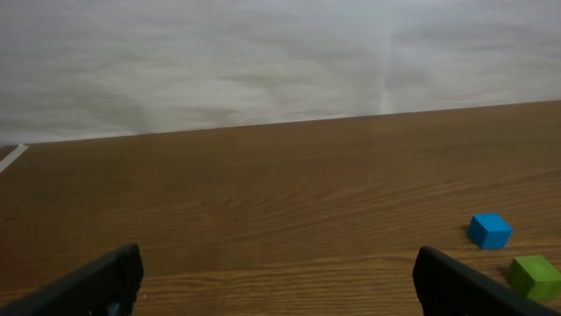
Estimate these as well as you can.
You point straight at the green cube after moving 22.2 cm to the right and 12.9 cm down.
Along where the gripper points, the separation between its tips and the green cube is 11.9 cm.
